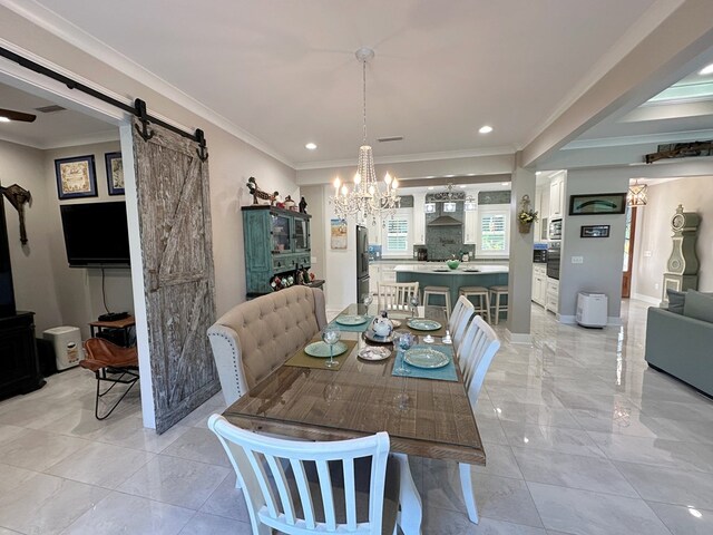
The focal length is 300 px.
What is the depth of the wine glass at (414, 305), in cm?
340.6
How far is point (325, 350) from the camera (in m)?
1.88
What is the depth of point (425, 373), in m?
1.59
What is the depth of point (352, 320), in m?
2.56
